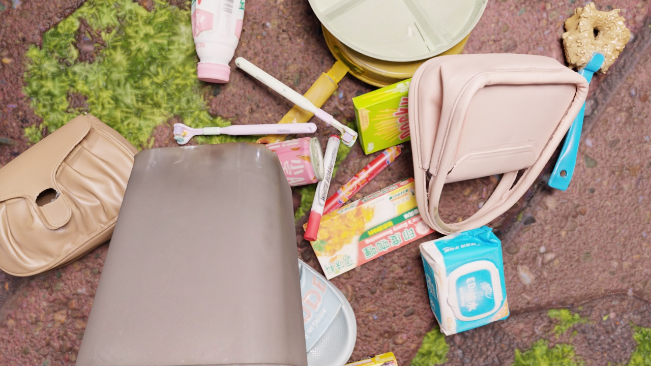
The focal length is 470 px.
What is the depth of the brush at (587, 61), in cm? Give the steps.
Opposite edges: (618, 9), (548, 180)
Physical span parallel to the image plane ≈ 24.1 cm
Span in the image = sqrt((618 - 548)^2 + (180 - 9)^2) = 185 px
Distance from the camera = focal length * physical span / span in the image = 470 * 24.1 / 185 = 61.2 cm
